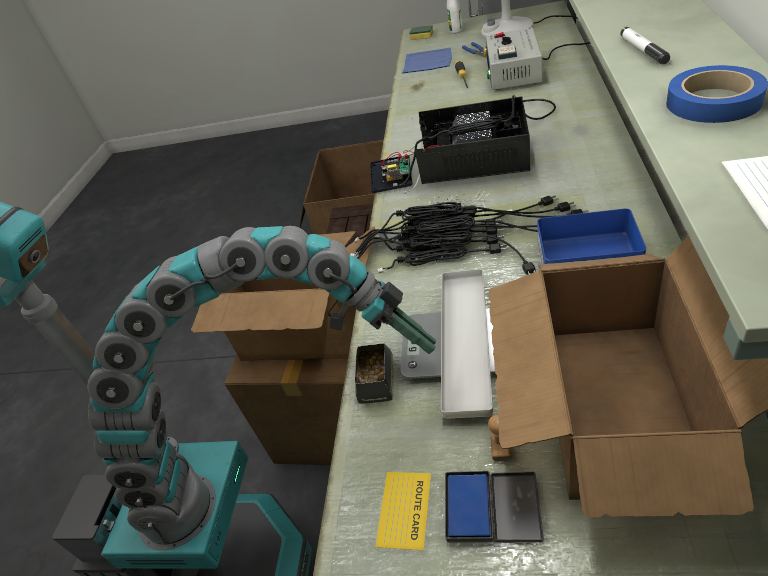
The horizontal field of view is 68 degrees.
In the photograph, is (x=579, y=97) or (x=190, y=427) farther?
(x=190, y=427)

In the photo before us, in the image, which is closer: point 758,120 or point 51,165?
point 758,120

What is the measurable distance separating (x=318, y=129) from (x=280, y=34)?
61.0 cm

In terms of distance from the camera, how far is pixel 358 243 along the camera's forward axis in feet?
4.900

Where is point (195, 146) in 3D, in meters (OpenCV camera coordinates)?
(-1.312, -0.985, 3.964)

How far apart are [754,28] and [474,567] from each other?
983 millimetres

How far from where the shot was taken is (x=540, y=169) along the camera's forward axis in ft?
5.104

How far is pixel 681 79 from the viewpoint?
0.763 metres

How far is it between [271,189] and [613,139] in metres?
2.152

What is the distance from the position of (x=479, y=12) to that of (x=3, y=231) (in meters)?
2.365

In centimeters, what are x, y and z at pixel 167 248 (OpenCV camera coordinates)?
(-116.4, -21.2, 306.1)

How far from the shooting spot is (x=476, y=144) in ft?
4.921

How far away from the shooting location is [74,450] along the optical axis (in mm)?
2146

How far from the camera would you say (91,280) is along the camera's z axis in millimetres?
2981

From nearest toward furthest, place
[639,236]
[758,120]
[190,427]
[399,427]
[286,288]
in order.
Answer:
1. [758,120]
2. [399,427]
3. [639,236]
4. [286,288]
5. [190,427]

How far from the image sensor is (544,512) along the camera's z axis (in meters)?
0.871

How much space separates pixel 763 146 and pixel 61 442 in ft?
7.856

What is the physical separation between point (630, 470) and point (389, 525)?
378 millimetres

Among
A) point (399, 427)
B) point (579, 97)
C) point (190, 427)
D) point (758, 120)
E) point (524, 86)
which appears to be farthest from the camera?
point (190, 427)

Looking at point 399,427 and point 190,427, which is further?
point 190,427

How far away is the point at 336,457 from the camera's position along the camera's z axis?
3.335 feet

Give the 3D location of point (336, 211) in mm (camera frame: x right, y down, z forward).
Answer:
(-180, -290, 2161)

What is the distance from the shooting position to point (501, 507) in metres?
0.887
